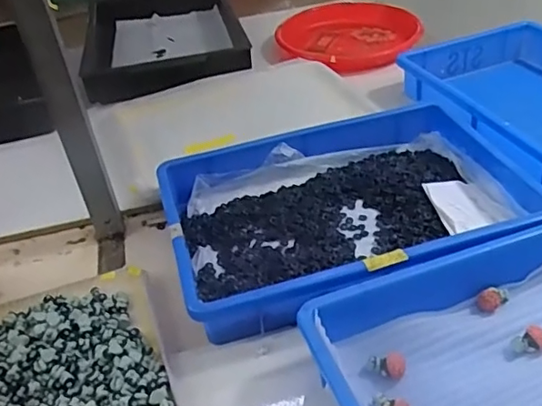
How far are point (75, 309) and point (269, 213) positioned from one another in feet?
0.762

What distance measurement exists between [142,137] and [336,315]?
1.662ft

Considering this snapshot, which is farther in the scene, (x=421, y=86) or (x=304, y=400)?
(x=421, y=86)

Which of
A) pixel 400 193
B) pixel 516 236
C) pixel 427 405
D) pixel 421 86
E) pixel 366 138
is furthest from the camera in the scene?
pixel 421 86

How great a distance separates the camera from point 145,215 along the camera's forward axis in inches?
27.44

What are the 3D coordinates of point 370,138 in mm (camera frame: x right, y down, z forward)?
(125, -80, 712)

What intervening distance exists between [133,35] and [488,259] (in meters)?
0.893

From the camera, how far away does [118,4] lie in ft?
3.906

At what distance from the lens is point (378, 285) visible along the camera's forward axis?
48.0cm

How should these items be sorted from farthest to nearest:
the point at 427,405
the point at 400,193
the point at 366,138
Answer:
the point at 366,138
the point at 400,193
the point at 427,405

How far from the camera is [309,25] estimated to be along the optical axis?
1070 mm

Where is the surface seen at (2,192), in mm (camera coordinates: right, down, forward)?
(-385, -15, 801)

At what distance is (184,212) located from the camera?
66.4cm

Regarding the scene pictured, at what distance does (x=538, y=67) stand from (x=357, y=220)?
47.3 cm

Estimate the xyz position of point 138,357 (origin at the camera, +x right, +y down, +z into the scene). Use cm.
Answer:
(-11.6, 13.5, 49.5)

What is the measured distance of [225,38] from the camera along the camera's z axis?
1.076 meters

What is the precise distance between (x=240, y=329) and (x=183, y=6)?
904mm

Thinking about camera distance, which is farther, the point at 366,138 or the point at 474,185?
the point at 366,138

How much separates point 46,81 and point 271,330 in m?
0.308

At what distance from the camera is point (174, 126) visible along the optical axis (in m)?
0.884

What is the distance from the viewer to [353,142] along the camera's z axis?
0.704 m

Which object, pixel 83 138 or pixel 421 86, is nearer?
pixel 83 138

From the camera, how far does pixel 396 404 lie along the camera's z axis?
0.433m
